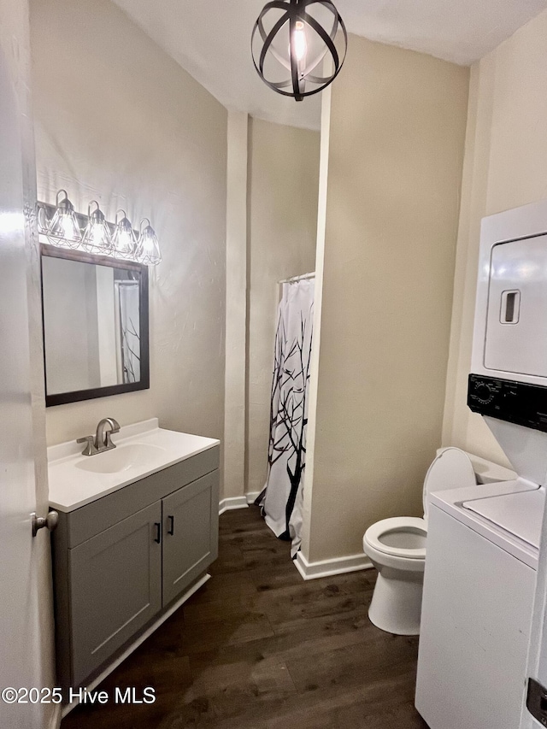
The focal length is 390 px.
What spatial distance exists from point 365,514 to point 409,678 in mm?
789

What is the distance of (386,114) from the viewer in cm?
202

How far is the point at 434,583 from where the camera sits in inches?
52.5

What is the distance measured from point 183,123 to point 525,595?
105 inches

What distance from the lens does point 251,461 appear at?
3.00 m

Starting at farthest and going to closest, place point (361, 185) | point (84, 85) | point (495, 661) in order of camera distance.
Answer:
point (361, 185) → point (84, 85) → point (495, 661)

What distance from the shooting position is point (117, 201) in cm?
192

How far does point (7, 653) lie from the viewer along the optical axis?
24.8 inches

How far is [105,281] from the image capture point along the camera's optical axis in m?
1.89

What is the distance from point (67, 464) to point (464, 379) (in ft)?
6.83

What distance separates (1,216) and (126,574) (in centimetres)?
143

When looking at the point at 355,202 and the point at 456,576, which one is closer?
the point at 456,576

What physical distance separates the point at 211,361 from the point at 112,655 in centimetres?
162

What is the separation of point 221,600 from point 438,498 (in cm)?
129

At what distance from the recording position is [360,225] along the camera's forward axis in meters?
2.04

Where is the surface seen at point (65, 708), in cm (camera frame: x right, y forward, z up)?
(-75, 141, -125)

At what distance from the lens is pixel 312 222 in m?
2.98

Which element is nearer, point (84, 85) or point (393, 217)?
point (84, 85)

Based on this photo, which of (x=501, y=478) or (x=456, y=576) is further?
(x=501, y=478)

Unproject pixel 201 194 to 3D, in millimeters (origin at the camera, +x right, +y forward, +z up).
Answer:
(-454, 2451, 1070)

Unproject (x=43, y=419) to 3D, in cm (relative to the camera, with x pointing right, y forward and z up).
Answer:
(-71, 121, -17)

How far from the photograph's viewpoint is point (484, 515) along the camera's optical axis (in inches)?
47.9

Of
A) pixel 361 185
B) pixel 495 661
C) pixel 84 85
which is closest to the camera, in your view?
pixel 495 661
